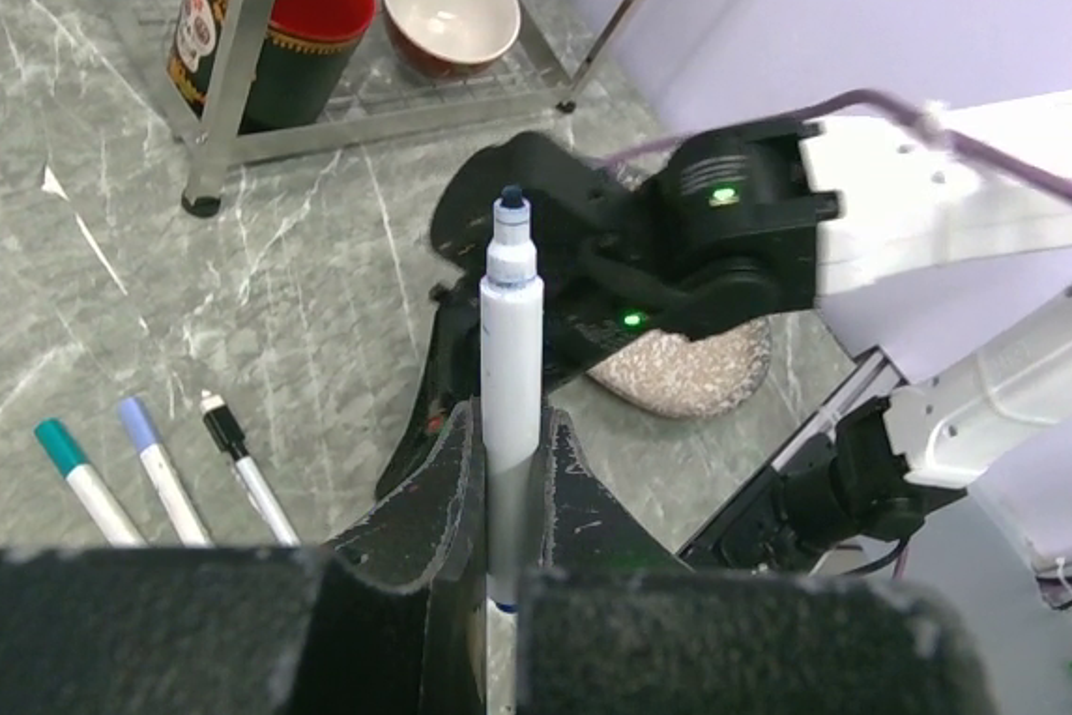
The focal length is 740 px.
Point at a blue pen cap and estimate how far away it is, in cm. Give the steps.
Location: (55, 438)
Edge pixels: (44, 422), (74, 467)
Size in the image = sqrt((74 - 44)^2 + (467 - 422)^2) = 54 px
Actual size ≈ 2.8 cm
Depth = focal length * actual size / size in the image = 740 * 2.8 / 54 = 38.4 cm
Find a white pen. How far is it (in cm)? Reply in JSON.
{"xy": [221, 423], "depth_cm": 41.0}
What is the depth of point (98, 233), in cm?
43.8
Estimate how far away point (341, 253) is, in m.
0.521
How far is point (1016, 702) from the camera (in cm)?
64.4
